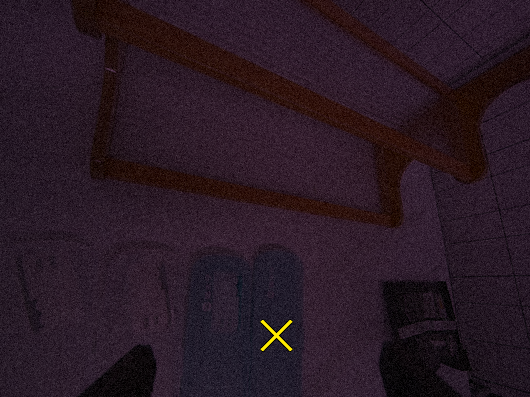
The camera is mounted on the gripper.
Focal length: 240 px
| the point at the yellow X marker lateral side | right |
